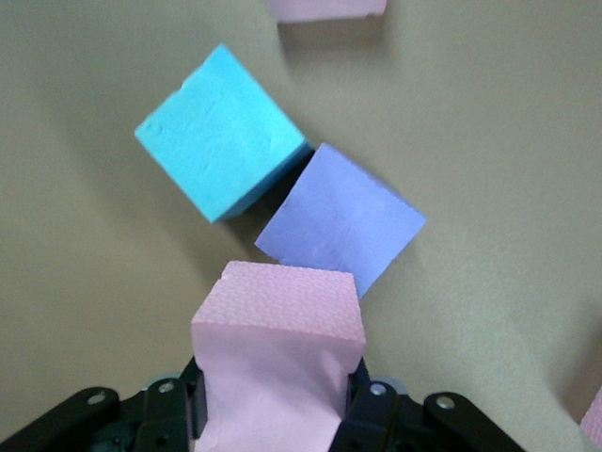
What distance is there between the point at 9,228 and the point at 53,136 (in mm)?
75

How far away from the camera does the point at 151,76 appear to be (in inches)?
9.08

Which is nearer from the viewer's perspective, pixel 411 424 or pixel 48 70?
pixel 411 424

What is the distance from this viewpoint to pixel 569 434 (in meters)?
0.24

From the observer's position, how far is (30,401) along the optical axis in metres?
0.28

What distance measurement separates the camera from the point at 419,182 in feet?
0.73

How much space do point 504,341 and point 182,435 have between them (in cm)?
21.7

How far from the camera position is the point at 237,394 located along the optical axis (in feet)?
0.42

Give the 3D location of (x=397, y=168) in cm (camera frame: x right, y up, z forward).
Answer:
(5.7, 3.8, 22.3)

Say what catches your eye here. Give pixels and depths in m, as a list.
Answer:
- pink matte cube [279, 362]: 0.125 m

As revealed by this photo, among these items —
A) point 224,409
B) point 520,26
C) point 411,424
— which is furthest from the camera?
point 520,26

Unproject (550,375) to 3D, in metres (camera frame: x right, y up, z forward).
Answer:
(0.159, -0.094, 0.233)

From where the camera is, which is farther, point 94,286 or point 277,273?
point 94,286

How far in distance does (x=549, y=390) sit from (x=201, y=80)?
10.97 inches

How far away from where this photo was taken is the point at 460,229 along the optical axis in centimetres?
22.5

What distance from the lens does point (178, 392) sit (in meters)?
0.11

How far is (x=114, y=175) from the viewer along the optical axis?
0.24 meters

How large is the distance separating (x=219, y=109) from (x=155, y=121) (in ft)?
0.11
